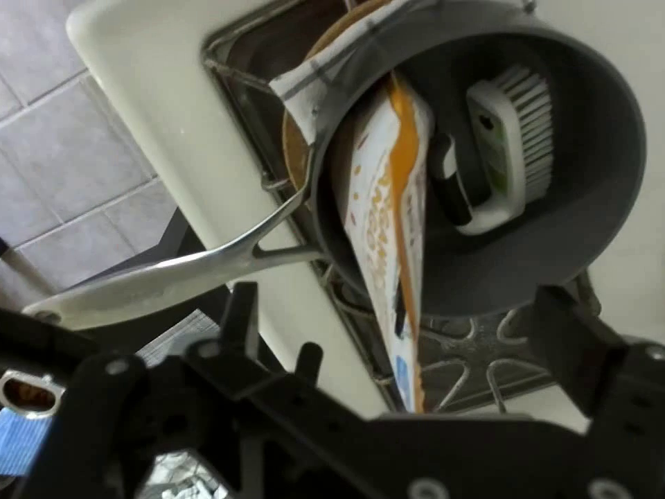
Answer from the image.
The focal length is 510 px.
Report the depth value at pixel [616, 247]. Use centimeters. 46.0 centimetres
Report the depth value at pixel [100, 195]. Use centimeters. 141.3 centimetres
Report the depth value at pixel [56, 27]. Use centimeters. 118.4 centimetres
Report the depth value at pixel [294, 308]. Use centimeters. 47.3 centimetres
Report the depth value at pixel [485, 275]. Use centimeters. 33.5 centimetres
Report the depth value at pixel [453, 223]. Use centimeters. 33.5 centimetres
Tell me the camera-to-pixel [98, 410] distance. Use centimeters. 9.2 centimetres
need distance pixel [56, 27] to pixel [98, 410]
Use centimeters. 137.7 centimetres
